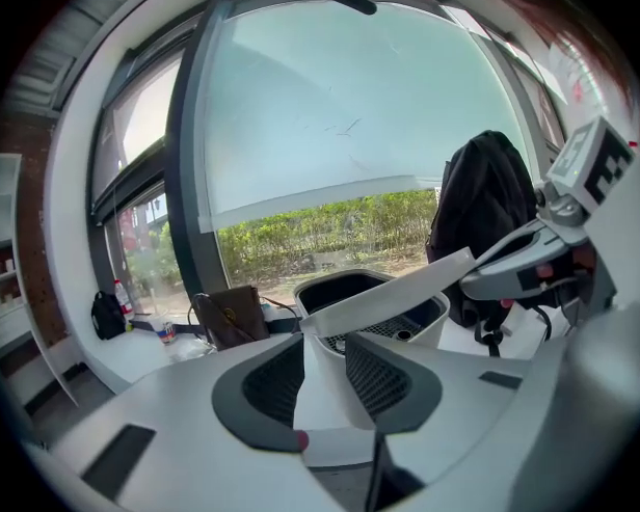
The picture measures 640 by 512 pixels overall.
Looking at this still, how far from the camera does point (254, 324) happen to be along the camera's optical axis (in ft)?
1.191

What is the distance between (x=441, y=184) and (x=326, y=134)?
0.408 metres

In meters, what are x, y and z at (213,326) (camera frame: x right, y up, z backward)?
(-0.274, -0.181, -0.340)

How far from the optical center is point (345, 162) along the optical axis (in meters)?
0.421

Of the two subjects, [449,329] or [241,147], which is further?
[241,147]

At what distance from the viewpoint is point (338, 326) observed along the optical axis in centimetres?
9.7

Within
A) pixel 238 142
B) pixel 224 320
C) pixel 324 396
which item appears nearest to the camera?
pixel 324 396

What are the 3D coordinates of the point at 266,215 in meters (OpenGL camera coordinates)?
(-0.162, 0.123, -0.454)

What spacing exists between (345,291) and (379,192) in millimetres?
311

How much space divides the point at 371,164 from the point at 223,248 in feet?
1.801

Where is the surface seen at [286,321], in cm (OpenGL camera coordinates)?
(-10.1, -19.5, -44.3)

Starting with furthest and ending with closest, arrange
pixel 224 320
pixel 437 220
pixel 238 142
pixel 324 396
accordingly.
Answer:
pixel 238 142
pixel 224 320
pixel 437 220
pixel 324 396

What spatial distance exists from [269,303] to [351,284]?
233 mm

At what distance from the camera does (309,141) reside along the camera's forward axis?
410 mm

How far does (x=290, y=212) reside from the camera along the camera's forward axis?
47.9cm

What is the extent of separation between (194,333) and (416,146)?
3.323ft

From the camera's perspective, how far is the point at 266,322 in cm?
44.7

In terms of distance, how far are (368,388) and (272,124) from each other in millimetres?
620

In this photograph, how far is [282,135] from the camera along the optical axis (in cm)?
40.7

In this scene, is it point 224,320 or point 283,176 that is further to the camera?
point 283,176

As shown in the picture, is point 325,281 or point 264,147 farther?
point 264,147

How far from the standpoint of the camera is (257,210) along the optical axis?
452 millimetres

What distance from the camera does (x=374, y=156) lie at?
0.414 metres
